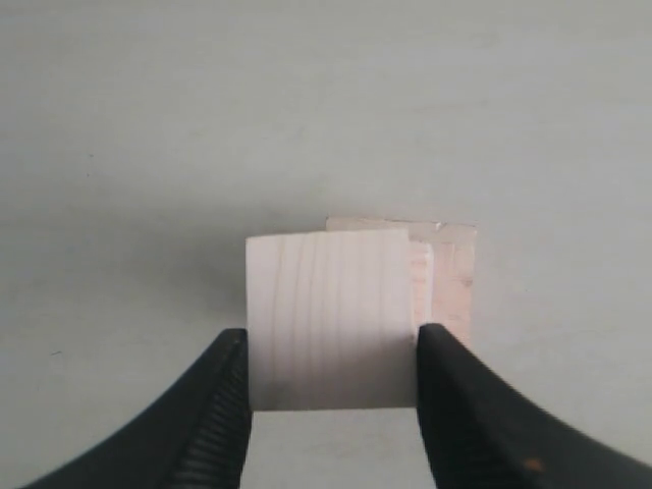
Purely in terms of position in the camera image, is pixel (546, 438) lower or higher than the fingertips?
Pixel (546, 438) is lower in the camera image.
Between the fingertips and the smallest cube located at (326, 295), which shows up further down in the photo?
In the photo, the fingertips appear further down.
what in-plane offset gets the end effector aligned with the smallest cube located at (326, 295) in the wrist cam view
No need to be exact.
0 centimetres left and 2 centimetres up, then it's aligned.
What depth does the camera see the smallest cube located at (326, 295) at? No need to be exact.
Roughly 11 centimetres from the viewpoint.
